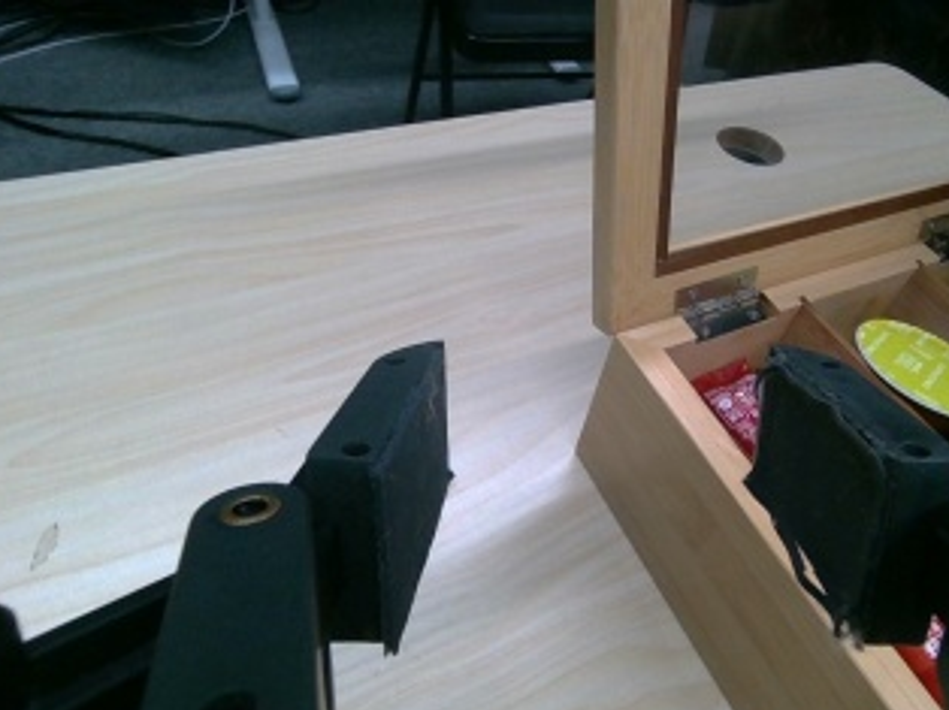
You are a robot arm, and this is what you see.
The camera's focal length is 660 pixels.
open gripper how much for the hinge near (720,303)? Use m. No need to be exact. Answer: Approximately 0.02 metres.
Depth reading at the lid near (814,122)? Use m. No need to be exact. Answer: I'd say 0.24 metres.
